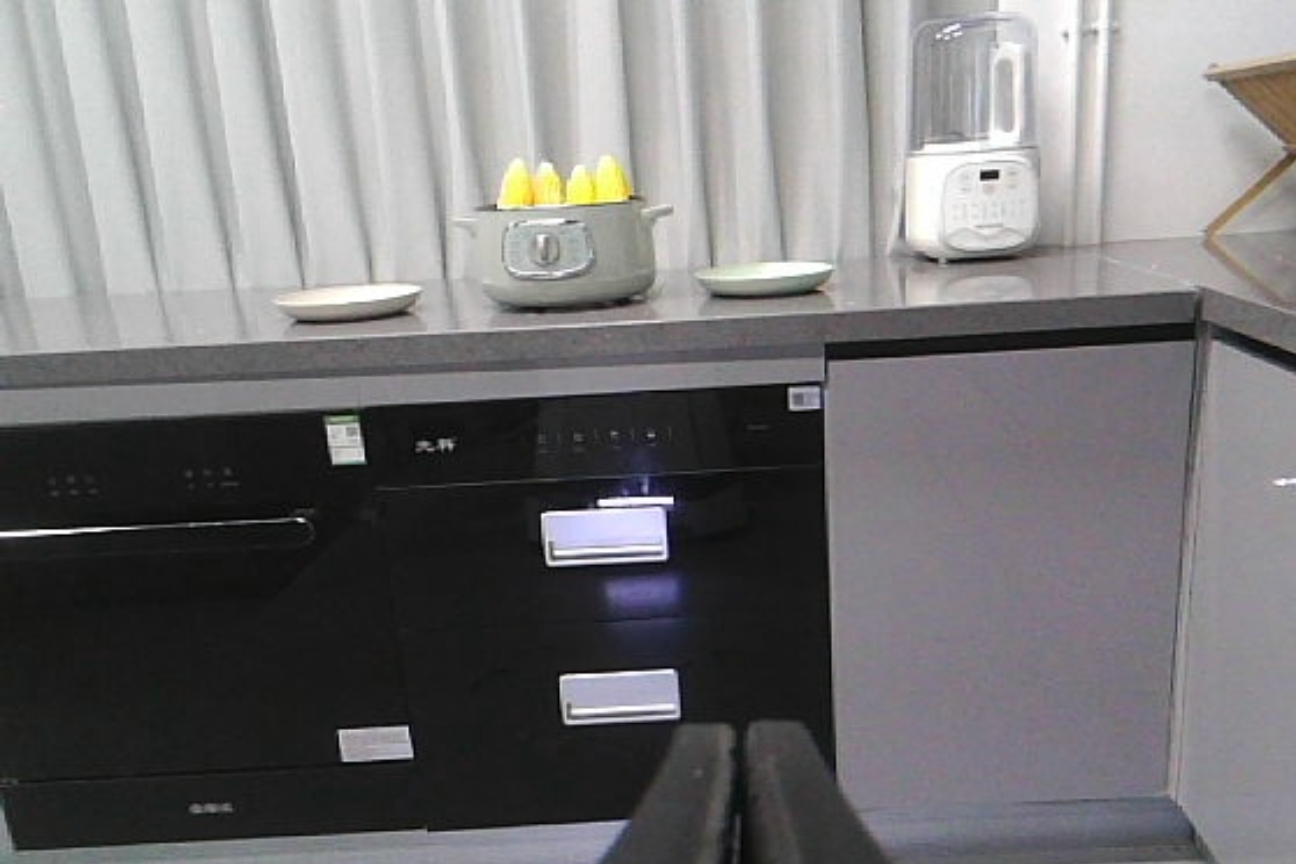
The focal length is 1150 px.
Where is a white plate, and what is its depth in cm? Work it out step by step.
Position in the image: (793, 277)
Edges: (703, 283), (830, 274)
Size in the image = √((830 − 703)² + (283 − 274)²) = 127 px
Physical size ≈ 17.5 cm
Depth = focal length × physical size / size in the image = 1150 × 17.5 / 127 = 158.5 cm
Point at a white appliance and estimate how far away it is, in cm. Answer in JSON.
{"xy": [972, 138], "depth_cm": 184.1}
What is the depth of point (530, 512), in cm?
153.4
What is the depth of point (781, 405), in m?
1.463
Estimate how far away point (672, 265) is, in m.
2.029
